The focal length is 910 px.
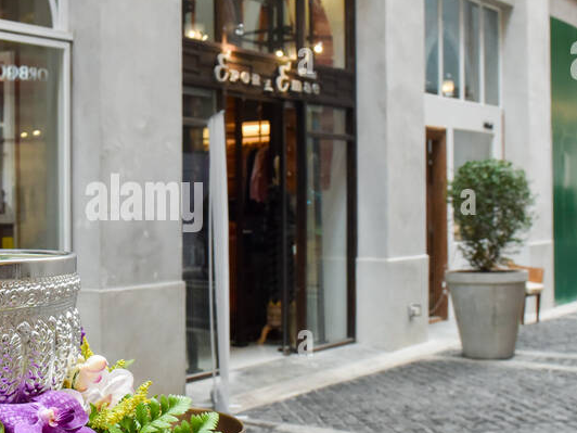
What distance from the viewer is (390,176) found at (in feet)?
36.6

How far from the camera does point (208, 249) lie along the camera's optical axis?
9029mm

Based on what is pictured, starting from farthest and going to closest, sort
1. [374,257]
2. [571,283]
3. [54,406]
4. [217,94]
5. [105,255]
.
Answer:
1. [571,283]
2. [374,257]
3. [217,94]
4. [105,255]
5. [54,406]

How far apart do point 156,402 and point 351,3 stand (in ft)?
34.3

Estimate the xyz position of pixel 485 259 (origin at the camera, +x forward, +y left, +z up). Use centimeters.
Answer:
(1064, -216, -50)

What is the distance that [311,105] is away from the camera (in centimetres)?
1070

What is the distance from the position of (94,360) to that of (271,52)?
8.86 metres

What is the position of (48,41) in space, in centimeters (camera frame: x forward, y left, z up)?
(717, 192, 141)

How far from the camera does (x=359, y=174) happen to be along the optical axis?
11351 mm

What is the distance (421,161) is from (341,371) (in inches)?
136

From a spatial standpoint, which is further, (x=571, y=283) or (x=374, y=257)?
(x=571, y=283)

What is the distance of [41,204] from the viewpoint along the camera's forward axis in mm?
7191

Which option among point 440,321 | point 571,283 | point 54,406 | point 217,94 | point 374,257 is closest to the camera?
point 54,406

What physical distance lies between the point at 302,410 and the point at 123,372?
20.9ft

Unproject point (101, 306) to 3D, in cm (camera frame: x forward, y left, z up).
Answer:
(699, 146, -71)

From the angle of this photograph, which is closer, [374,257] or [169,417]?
[169,417]

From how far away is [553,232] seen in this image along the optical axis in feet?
53.3

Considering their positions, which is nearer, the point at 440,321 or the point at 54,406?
the point at 54,406

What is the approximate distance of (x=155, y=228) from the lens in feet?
25.0

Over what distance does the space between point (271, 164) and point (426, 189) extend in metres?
3.66

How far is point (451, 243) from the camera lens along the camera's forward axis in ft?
44.7

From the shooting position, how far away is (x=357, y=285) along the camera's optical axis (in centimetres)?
1127

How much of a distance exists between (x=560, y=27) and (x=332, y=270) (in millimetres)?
7775
